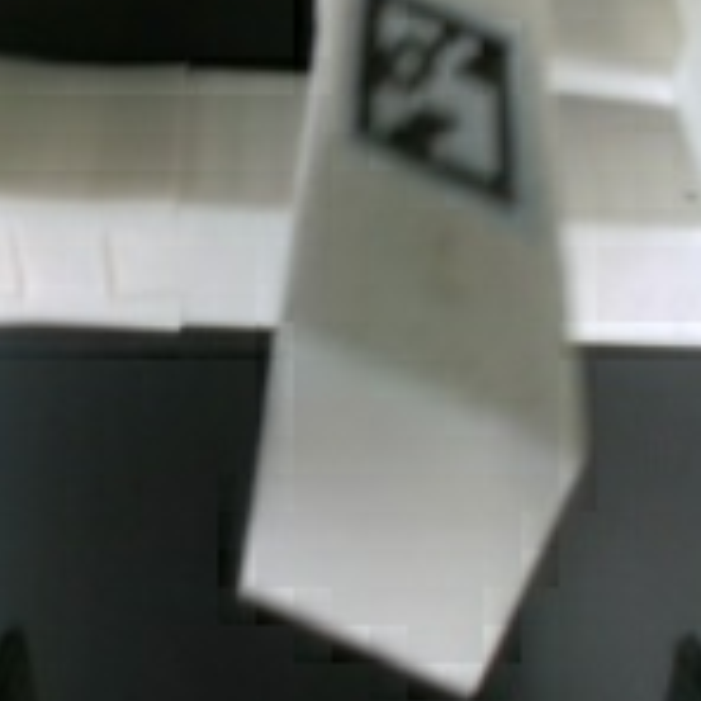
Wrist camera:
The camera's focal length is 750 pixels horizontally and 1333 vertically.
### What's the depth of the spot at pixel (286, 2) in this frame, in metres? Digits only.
0.170

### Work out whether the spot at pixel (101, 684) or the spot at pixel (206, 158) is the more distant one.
spot at pixel (101, 684)

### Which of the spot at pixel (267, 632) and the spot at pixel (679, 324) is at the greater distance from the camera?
spot at pixel (267, 632)

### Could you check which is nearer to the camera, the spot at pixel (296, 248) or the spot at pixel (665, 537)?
spot at pixel (296, 248)

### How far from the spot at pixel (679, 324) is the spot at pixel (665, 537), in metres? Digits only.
0.091

